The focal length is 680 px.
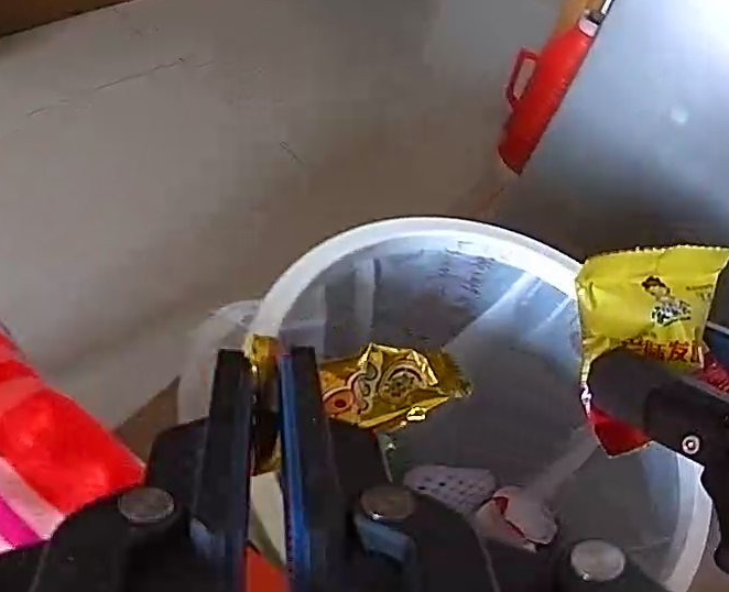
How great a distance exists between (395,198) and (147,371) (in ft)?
1.74

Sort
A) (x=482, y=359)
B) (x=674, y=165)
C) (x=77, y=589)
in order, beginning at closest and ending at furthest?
(x=77, y=589) → (x=482, y=359) → (x=674, y=165)

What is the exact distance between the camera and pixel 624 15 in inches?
23.93

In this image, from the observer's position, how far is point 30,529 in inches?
6.24

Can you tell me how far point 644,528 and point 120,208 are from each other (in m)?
0.81

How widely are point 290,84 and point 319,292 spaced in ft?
3.28

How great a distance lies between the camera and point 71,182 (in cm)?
91.1

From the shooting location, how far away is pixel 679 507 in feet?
0.98

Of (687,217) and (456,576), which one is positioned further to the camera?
(687,217)

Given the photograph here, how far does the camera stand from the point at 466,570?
0.244 ft

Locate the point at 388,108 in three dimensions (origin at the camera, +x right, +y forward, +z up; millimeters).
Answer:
(51, 1293, 364)

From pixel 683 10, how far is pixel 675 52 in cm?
4.3

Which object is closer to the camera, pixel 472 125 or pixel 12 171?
pixel 12 171

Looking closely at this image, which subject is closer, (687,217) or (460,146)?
(687,217)

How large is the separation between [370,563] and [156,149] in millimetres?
1019

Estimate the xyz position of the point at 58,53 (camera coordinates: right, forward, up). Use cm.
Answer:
(-54.7, 107.5, 43.1)

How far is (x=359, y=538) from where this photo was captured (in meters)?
0.08

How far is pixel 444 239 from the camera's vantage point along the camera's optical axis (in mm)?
362

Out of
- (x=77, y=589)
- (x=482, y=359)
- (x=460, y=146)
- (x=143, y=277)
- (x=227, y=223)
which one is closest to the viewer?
(x=77, y=589)

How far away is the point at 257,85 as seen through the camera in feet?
3.95

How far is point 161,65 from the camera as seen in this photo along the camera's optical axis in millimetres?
1146

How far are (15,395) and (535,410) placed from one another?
31.0 cm

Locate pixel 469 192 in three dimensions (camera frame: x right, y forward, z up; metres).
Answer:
(0.191, 1.201, 0.182)
